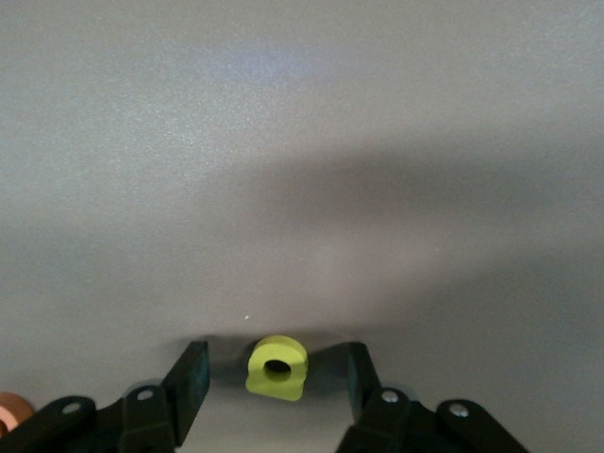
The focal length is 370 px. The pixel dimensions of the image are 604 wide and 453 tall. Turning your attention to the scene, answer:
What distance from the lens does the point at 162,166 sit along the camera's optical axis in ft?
0.470

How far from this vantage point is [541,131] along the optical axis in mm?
131

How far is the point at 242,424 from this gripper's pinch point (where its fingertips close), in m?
0.034

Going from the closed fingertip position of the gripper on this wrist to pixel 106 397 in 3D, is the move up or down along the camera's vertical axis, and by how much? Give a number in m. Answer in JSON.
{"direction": "down", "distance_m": 0.018}

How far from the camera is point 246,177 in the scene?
0.142 m

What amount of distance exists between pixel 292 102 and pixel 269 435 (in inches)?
5.67

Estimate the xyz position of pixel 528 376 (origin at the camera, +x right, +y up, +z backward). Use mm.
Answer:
(93, -61, -149)

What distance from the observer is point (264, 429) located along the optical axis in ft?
0.537

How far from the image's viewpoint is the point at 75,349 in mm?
163

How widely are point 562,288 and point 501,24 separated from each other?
101mm

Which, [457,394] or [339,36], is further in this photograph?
[457,394]

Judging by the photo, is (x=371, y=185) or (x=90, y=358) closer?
(x=371, y=185)

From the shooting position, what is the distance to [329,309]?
0.150 m

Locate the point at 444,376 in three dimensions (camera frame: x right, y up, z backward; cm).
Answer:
(5.9, -6.2, -15.2)

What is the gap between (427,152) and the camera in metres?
0.135

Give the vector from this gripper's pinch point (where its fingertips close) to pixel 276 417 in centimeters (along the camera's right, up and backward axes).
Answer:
(-0.1, -2.5, 0.2)

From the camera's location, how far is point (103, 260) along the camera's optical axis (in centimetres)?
15.3

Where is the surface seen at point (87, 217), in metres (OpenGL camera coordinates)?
(-0.090, 0.004, -0.150)

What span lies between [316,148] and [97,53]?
90 millimetres

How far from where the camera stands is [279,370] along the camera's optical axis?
15.6 cm

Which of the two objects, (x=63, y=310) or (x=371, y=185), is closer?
(x=371, y=185)

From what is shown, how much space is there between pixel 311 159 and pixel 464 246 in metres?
0.068

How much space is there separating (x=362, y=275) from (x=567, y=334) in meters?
0.085

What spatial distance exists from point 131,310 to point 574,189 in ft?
0.600

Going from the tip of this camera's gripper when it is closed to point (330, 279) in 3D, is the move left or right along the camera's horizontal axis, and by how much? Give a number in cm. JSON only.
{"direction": "right", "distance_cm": 2.1}
